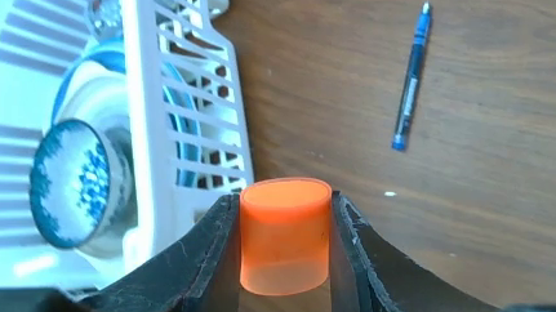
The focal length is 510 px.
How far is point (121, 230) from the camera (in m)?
0.472
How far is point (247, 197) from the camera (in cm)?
13.8
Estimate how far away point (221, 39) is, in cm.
48.8
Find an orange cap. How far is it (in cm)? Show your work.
Pixel: (284, 212)
Edge pixels: (285, 178), (285, 294)
Span in pixels = 294 - 178 = 116 px
Physical span ≈ 3.3 cm
Distance from the camera = focal length · physical span / span in pixels = 510 · 3.3 / 116 = 14.5 cm
